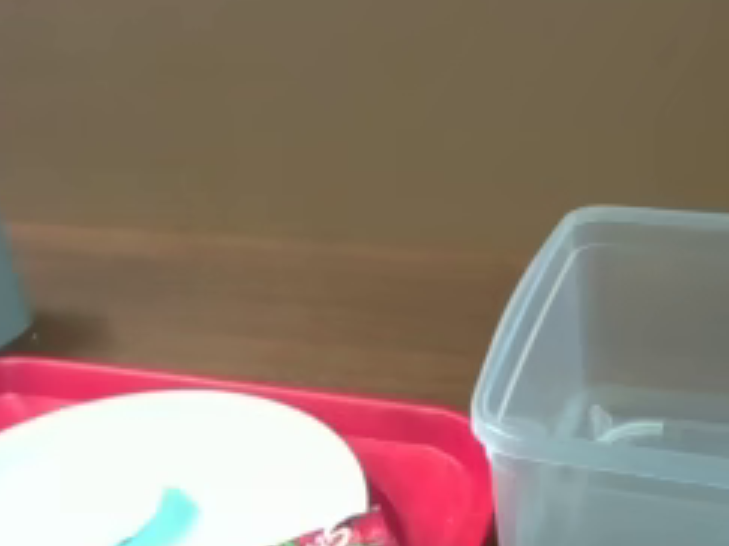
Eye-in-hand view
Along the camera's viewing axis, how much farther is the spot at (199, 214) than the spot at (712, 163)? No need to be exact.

Along the viewing axis, the spot at (199, 214) lies beyond the spot at (712, 163) by 135 mm.

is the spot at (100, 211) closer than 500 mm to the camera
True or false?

false

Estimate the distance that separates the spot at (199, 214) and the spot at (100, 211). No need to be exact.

Straight-line distance, the spot at (199, 214) to the spot at (100, 211): 75 mm.

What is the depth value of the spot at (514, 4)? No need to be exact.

The distance between the lens and the spot at (514, 4) is 563 mm.

